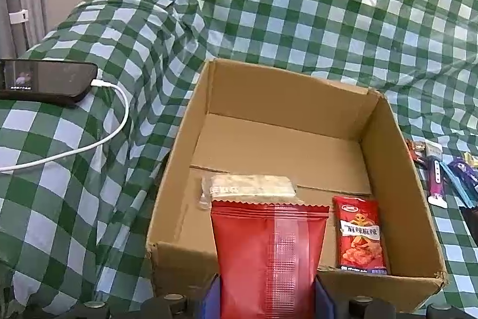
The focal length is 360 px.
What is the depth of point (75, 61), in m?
0.368
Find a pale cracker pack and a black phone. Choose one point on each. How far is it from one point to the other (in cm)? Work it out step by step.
Pale cracker pack: at (251, 186), depth ≈ 43.4 cm
Black phone: at (34, 81), depth ≈ 32.4 cm
Offset across the image ≈ 26.6 cm
Depth offset = 43.4 − 32.4 = 11.0 cm
Total distance = √(offset across the image² + depth offset²) = √(26.6² + 11.0²) = 28.8 cm
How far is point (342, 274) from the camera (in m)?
0.285
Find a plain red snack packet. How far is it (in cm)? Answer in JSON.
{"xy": [267, 258], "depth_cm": 14.6}
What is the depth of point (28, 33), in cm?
64.0
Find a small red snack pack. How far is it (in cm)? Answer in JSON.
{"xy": [359, 235], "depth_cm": 43.2}
